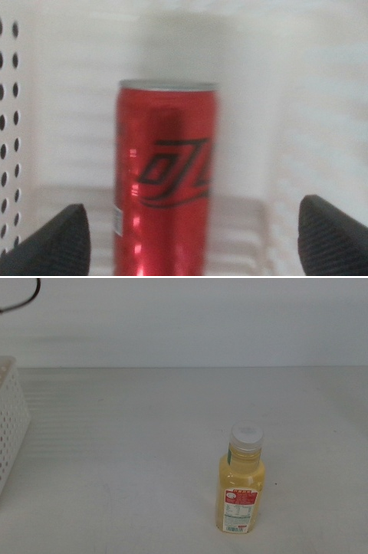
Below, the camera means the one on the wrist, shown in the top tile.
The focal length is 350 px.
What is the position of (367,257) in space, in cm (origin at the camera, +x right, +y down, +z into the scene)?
(4.2, 2.8, 8.0)

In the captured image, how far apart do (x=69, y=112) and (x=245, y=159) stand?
0.393 feet

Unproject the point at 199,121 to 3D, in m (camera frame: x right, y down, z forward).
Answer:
(0.008, -0.009, 0.180)

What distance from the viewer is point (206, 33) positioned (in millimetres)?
211

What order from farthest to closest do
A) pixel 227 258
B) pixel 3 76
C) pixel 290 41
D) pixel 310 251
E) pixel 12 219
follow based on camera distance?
pixel 227 258 → pixel 290 41 → pixel 12 219 → pixel 3 76 → pixel 310 251

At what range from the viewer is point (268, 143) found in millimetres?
236

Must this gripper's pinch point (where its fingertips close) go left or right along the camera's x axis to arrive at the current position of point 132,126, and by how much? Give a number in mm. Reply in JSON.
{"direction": "left", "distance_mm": 30}

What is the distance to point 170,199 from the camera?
0.594 ft

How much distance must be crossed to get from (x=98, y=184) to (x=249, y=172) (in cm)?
10.3

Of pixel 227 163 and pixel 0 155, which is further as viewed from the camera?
pixel 227 163

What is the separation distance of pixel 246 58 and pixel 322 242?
14.3 cm

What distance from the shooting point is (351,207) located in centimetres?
24.1

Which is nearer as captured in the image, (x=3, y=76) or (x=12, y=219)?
(x=3, y=76)

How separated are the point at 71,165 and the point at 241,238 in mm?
128

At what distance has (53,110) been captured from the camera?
0.732 ft

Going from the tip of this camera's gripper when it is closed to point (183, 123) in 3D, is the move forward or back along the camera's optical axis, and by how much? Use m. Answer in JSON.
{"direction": "forward", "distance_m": 0.054}

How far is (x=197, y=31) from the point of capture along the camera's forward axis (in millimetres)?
211

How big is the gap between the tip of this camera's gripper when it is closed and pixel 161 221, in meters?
0.067

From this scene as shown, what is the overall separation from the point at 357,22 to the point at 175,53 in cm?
11.8

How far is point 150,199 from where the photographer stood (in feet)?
0.589

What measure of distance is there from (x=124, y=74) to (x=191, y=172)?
0.261 feet

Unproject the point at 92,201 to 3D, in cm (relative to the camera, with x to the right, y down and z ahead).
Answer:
(-6.2, 4.3, 23.5)

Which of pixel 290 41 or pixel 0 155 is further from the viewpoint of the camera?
pixel 290 41

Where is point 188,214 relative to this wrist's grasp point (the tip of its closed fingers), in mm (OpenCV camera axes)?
(-2, 11, 70)

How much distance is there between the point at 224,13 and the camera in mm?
207

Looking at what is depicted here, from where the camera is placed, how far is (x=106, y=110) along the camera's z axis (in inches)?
8.75

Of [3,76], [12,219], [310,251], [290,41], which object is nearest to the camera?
[310,251]
